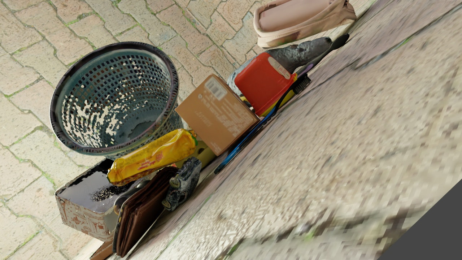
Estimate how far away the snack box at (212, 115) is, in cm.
50.6
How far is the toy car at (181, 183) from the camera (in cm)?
46.7
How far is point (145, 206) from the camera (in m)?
0.48
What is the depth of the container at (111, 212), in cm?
86.5
